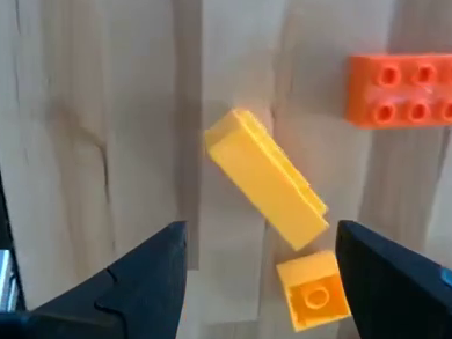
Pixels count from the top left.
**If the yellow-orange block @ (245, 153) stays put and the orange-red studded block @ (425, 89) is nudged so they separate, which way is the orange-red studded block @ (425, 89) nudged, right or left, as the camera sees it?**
right

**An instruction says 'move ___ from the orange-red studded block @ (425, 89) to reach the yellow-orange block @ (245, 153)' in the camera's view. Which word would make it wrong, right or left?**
right

